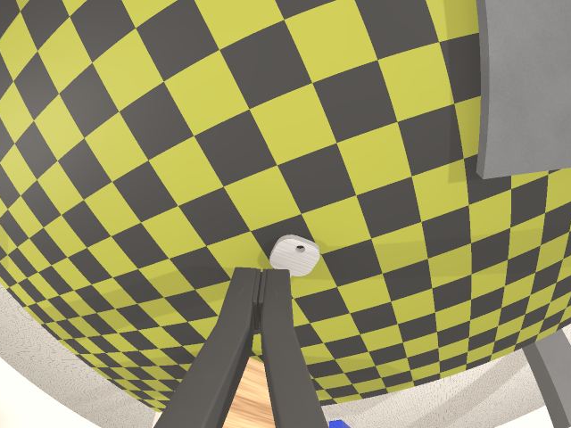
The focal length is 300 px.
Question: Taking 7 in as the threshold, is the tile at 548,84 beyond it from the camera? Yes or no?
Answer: No

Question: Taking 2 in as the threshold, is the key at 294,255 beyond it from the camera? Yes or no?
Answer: Yes

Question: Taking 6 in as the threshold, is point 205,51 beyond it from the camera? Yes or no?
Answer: No

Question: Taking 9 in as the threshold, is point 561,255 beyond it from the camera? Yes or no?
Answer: No

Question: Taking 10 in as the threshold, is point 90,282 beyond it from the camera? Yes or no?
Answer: No

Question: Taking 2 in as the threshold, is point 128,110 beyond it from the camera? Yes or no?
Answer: Yes

